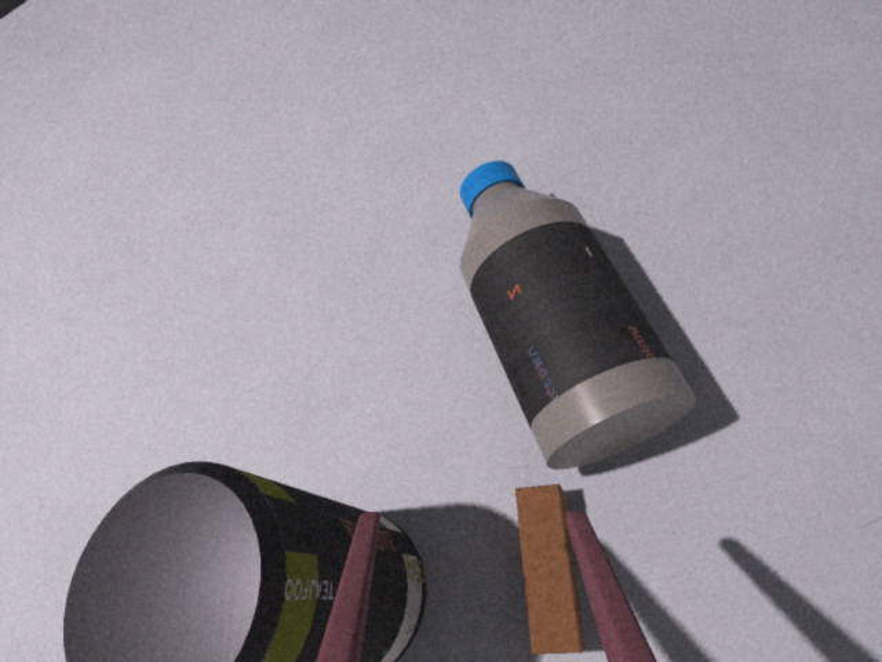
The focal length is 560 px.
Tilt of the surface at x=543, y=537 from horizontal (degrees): 0
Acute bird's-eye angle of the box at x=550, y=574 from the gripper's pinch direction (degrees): 87
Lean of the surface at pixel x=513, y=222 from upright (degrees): 87
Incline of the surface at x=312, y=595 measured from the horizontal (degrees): 90
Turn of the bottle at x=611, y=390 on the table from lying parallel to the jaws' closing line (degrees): 70
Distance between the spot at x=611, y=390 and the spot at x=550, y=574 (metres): 0.08
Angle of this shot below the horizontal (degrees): 60
